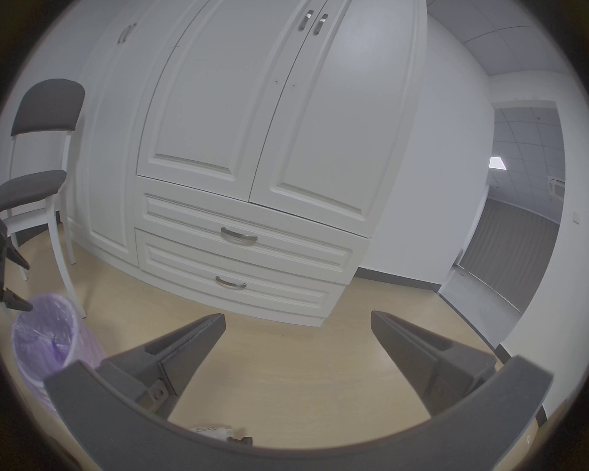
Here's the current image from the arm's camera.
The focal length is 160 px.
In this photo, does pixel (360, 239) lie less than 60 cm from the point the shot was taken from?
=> yes
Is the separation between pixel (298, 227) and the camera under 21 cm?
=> no
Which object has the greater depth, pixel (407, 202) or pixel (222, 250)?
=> pixel (407, 202)
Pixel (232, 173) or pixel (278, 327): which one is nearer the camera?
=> pixel (232, 173)
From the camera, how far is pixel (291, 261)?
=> 49.2 cm
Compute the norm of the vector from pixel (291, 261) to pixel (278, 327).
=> 31.8 cm
